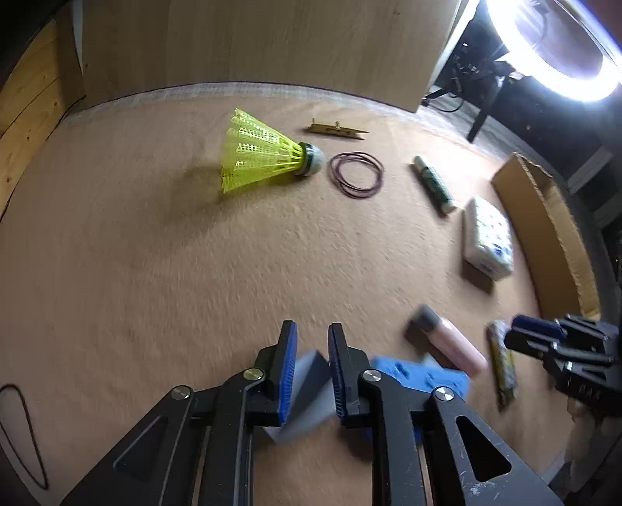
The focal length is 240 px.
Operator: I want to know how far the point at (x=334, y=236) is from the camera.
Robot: 16.9cm
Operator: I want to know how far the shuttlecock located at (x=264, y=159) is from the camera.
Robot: 14.2cm
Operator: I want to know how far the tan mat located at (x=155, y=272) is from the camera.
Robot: 13.3cm
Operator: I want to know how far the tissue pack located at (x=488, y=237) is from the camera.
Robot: 16.9cm
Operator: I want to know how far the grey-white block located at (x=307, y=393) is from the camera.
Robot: 9.6cm
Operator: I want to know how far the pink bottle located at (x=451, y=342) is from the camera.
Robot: 13.7cm
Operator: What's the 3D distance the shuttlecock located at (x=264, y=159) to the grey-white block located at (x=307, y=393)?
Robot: 13.6cm
